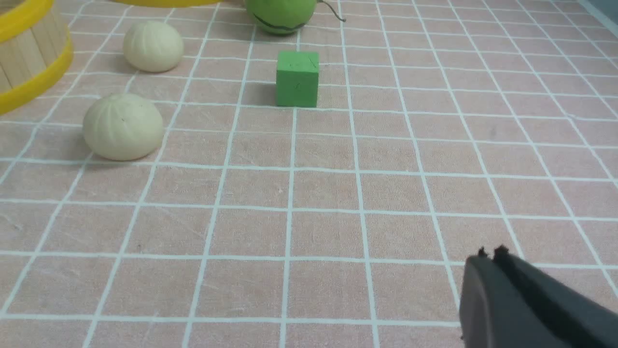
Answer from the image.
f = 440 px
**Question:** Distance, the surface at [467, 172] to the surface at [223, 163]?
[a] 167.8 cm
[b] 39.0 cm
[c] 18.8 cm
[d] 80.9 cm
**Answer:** [c]

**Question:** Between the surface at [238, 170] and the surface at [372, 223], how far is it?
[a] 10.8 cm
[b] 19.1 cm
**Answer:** [a]

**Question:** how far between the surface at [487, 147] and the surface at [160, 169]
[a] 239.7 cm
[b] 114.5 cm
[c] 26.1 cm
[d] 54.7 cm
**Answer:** [c]

